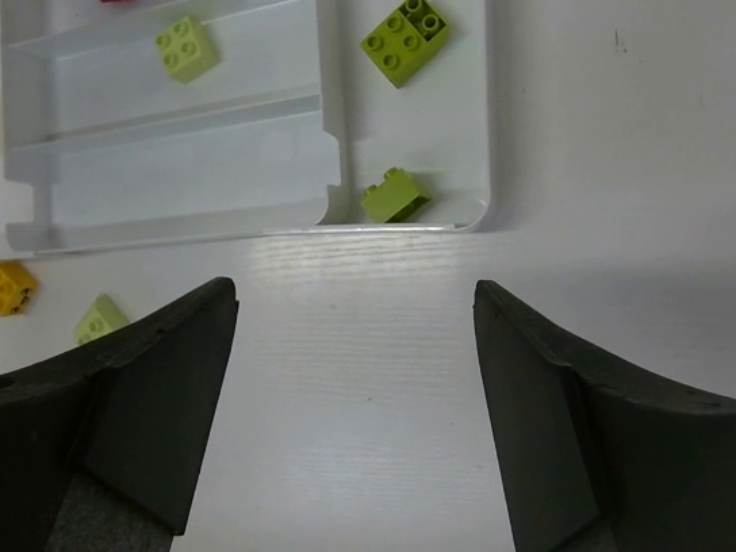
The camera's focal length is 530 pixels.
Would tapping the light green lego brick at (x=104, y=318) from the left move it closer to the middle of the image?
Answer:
yes
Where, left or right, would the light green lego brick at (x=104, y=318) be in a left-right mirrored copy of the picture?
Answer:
right
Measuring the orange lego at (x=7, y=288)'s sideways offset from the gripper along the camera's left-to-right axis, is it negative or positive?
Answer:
negative
